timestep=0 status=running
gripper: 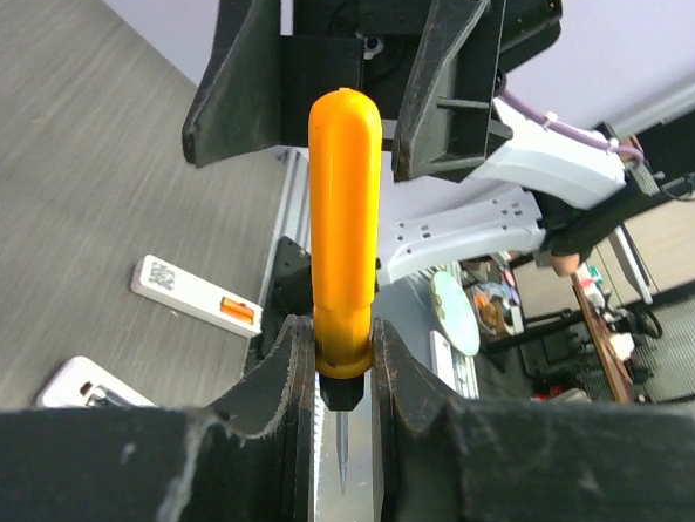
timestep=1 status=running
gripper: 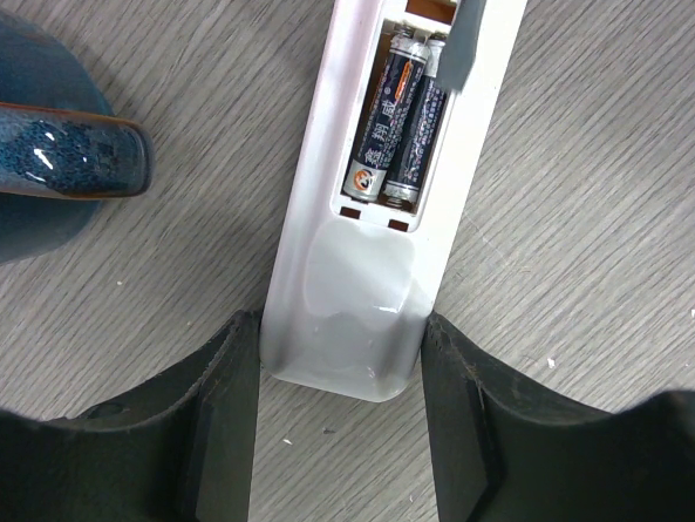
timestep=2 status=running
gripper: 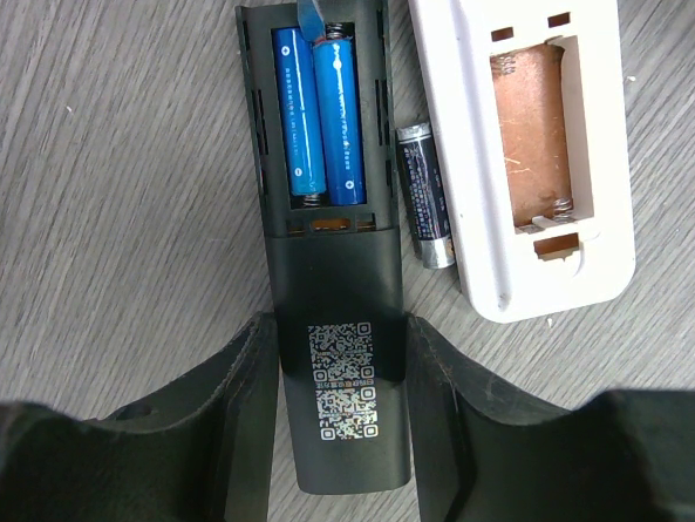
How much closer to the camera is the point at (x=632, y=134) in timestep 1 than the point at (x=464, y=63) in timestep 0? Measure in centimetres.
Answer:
4.6 centimeters.
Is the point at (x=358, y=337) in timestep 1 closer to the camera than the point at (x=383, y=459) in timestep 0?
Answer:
No.
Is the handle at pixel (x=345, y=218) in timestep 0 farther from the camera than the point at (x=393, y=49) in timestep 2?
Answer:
No.
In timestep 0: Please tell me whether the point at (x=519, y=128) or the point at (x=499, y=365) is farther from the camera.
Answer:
The point at (x=499, y=365).
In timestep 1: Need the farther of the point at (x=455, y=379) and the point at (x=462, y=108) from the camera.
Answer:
The point at (x=462, y=108).
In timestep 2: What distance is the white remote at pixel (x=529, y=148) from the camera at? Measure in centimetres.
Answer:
12.6 centimeters.
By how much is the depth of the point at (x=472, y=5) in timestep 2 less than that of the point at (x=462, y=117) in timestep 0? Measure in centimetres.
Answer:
8.2 centimeters.
